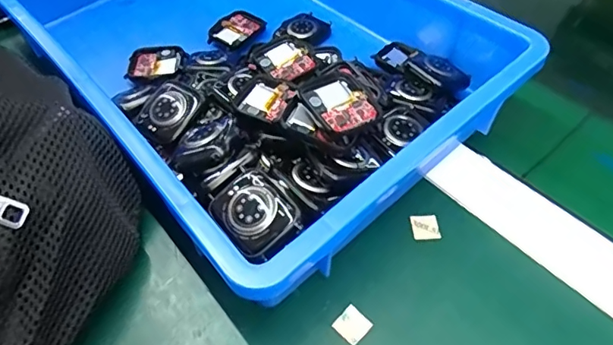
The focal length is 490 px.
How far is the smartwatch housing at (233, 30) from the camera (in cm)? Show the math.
Edge pixels: (208, 40), (265, 22)
True size ≈ 5.2 cm
Size in the image = sqrt((265 - 208)^2 + (40 - 22)^2) = 60 px
Depth = focal length * true size / size in the image = 490 * 5.2 / 60 = 42.5 cm
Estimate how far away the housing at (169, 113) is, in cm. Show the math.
Edge pixels: (189, 86), (147, 138)
True size ≈ 4.3 cm
Size in the image = sqrt((189 - 147)^2 + (138 - 86)^2) = 67 px
Depth = focal length * true size / size in the image = 490 * 4.3 / 67 = 31.4 cm
